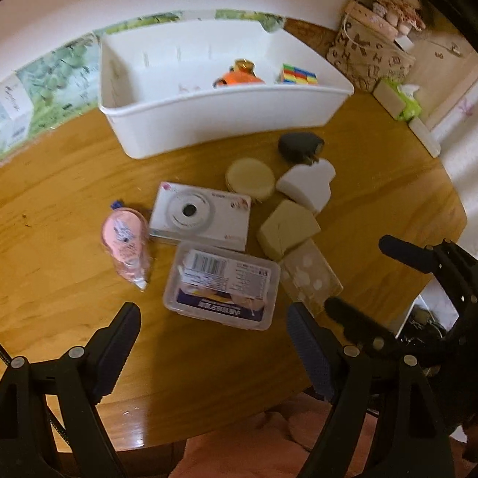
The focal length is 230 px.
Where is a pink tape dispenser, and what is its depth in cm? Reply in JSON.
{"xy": [126, 241], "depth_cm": 19.5}
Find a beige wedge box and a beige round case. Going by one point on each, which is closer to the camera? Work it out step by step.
Beige wedge box: pixel (288, 228), depth ≈ 20.2 cm
Beige round case: pixel (250, 178), depth ≈ 22.5 cm
Comparison: 20.2 < 22.5
Closer: beige wedge box
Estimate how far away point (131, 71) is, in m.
0.288
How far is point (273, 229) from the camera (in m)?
0.201
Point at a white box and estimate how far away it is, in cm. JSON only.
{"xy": [308, 184], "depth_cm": 22.0}
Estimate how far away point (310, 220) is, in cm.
20.7
